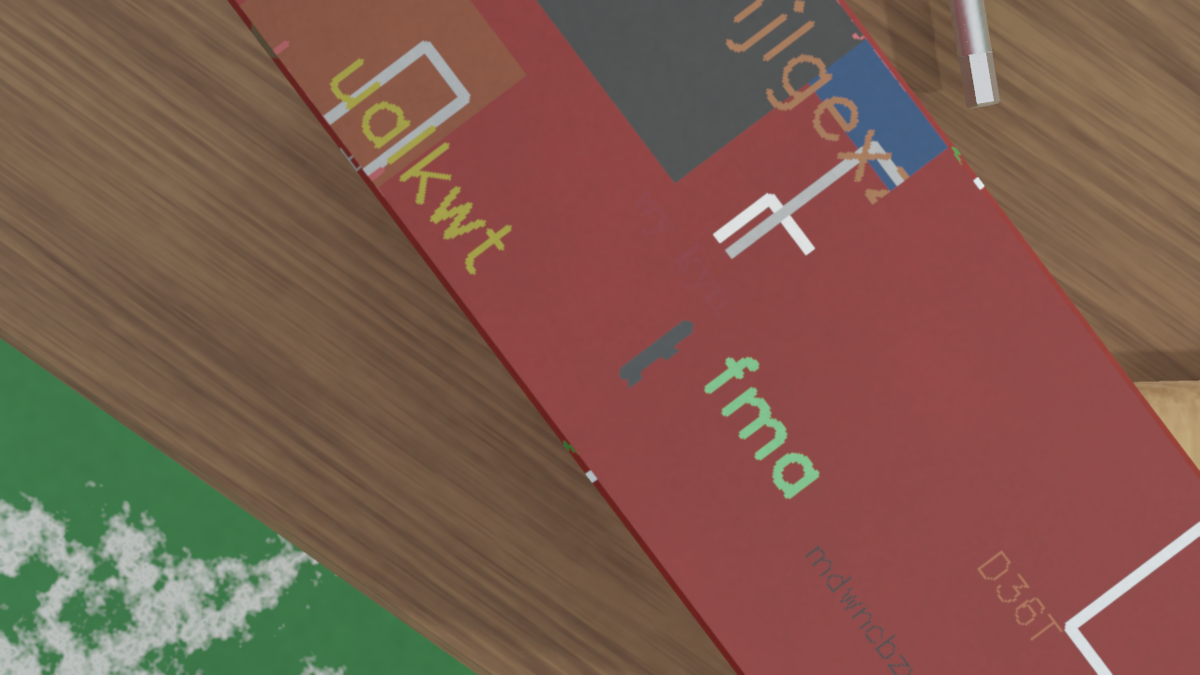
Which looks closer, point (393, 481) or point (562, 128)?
point (562, 128)

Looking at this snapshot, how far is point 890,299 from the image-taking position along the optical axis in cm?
31.5

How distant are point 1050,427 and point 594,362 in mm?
56

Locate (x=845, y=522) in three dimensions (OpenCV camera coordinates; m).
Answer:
(0.030, 0.022, 0.315)

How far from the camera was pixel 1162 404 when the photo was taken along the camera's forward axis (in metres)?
0.50

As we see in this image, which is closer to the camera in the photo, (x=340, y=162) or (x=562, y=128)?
(x=562, y=128)

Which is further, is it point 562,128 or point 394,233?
point 394,233

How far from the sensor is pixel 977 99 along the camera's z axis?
50.5 cm

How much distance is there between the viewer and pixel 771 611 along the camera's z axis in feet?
1.03

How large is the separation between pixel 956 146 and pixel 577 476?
0.329 ft

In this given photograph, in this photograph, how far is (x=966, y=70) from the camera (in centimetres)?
50.6

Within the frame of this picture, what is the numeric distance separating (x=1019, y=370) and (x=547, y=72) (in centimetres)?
6.8

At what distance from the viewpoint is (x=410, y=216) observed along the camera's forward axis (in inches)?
12.39

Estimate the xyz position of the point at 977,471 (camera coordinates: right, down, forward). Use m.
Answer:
(0.046, 0.016, 0.315)

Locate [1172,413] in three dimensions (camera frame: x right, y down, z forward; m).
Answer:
(0.109, 0.015, 0.495)

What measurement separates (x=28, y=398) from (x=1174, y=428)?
0.75 metres

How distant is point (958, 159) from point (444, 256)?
0.06 m

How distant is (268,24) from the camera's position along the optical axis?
31.5 centimetres

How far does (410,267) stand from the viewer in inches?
20.44

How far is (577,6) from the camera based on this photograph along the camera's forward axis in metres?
0.32

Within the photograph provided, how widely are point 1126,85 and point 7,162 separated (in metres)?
0.22
